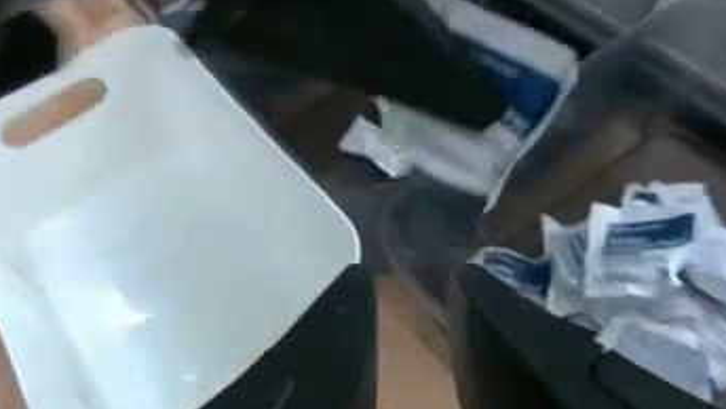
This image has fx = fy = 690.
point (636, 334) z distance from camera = 276 mm
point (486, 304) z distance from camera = 89 mm
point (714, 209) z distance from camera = 329 mm
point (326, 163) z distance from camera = 376 mm
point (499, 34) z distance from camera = 169 mm
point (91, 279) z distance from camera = 355 mm
